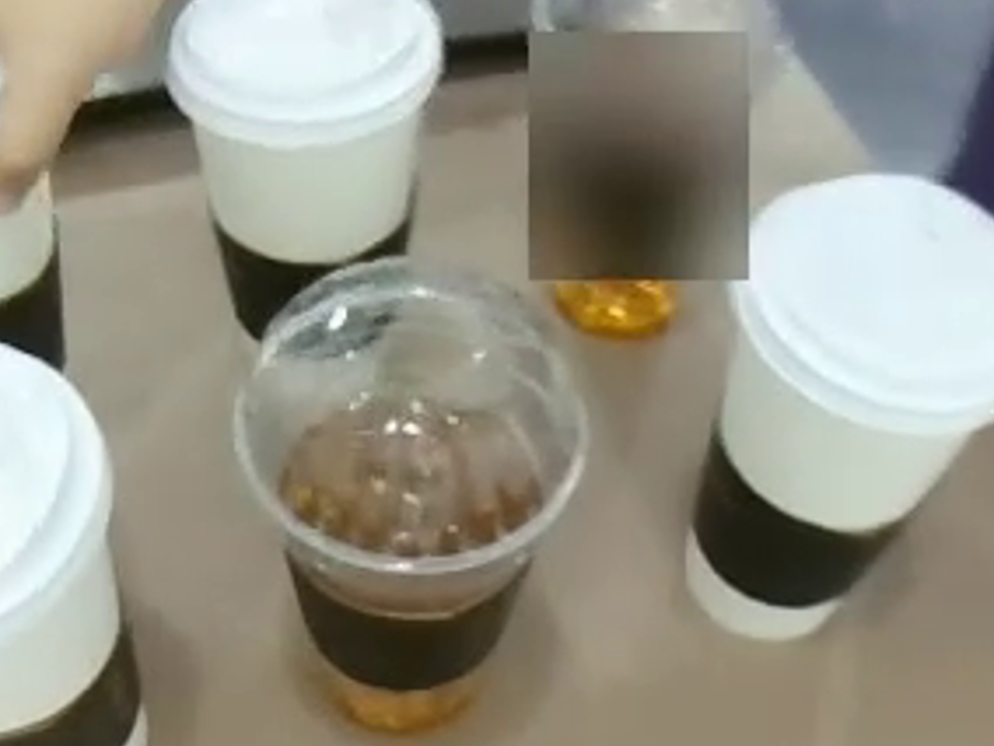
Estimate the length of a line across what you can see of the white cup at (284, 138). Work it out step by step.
True size ~ 7.8 cm
Edges: (202, 164), (430, 95)
Size in the image = sqrt((430 - 202)**2 + (164 - 95)**2) = 238 px
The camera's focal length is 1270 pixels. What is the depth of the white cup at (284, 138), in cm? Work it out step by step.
Distance = focal length * true size / size in the image = 1270 * 7.8 / 238 = 41.6 cm
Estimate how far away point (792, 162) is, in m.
0.61
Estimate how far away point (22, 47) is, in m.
0.33
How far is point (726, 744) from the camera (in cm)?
42.9
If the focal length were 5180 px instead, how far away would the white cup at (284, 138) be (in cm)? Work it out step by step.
Distance = focal length * true size / size in the image = 5180 * 7.8 / 238 = 169.8 cm
